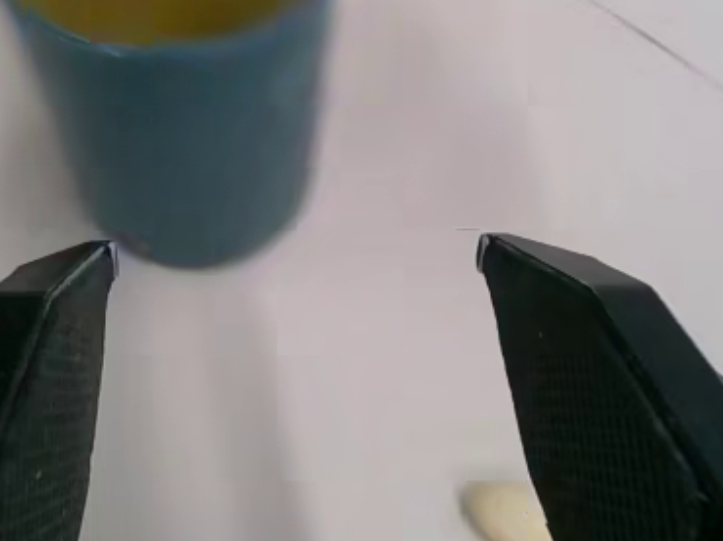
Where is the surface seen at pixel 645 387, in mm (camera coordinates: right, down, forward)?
(23, 10, 69)

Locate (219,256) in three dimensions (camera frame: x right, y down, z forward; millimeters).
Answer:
(-41, -4, 223)

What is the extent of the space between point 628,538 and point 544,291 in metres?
0.03

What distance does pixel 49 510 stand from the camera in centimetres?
7.0

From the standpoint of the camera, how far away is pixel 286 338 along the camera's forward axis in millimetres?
222

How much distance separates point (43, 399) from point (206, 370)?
0.498 feet

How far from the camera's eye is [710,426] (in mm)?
66

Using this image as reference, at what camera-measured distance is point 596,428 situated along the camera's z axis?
0.08m

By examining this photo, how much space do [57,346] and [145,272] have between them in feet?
0.54

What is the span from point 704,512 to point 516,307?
0.125 ft

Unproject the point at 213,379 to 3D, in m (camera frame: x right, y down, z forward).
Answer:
(-0.042, 0.031, 0.217)

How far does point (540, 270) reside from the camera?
8.9cm

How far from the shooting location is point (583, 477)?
0.08m

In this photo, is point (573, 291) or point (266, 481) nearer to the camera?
point (573, 291)

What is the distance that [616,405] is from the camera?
0.235ft

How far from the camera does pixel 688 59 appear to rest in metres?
0.29

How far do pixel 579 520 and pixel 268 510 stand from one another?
135 millimetres

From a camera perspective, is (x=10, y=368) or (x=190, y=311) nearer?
(x=10, y=368)

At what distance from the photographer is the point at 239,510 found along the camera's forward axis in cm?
20.2

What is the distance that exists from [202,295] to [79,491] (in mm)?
151

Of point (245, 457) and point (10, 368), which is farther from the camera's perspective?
point (245, 457)
